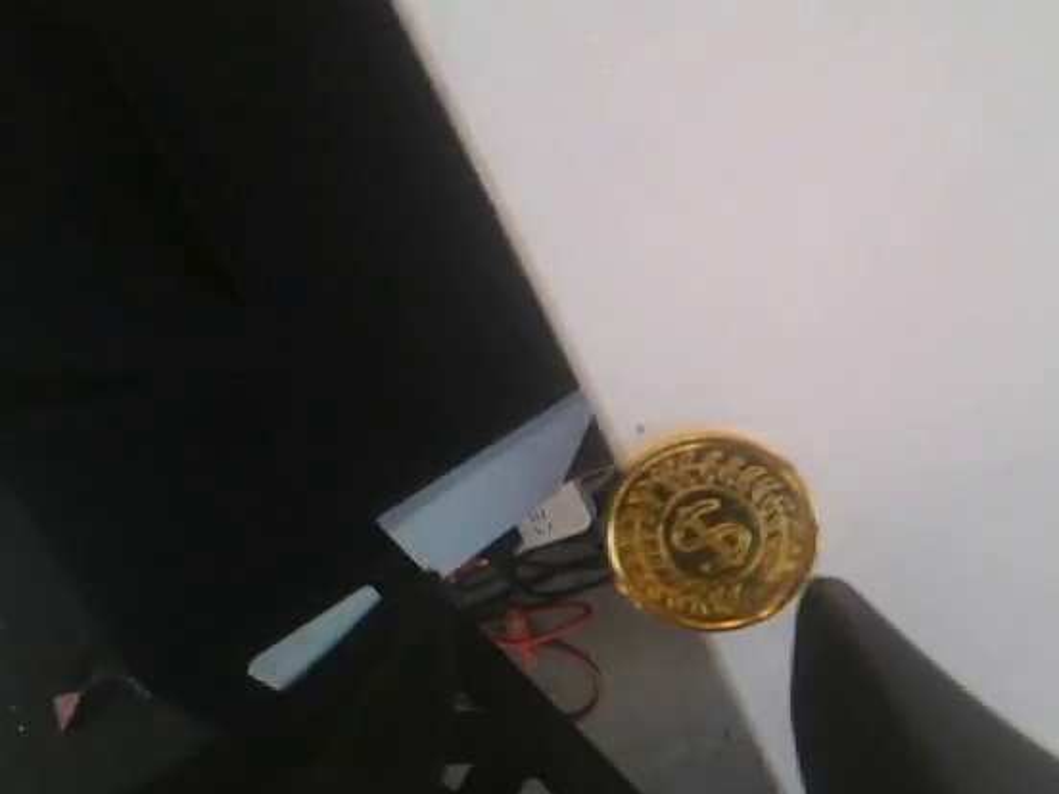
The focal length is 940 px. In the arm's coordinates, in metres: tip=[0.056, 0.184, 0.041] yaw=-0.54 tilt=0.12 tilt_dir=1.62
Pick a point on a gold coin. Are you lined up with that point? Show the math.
Gold coin: pixel (710, 532)
Spot straight below the gripper: (631, 580)
Error right in the picture ≈ 0.011 m
Error up in the picture ≈ 0.008 m
Picture right, in the arm's axes = (cos(yaw), sin(yaw)) = (cos(-0.54), sin(-0.54)) = (0.858, -0.514)
Picture up, in the arm's axes = (-sin(yaw), cos(yaw)) = (0.514, 0.858)
Move = error right × picture right + error up × picture up = 0.011 × (0.858, -0.514) + 0.008 × (0.514, 0.858) = (0.014, 0.001) m
Target = tip + move = (0.056, 0.184) + (0.014, 0.001) = (0.070, 0.185) m
Distance to move = √(0.014² + 0.001²) = 0.014 m
Lined up (within 0.02 m)? 0.014 < 0.02, so yes
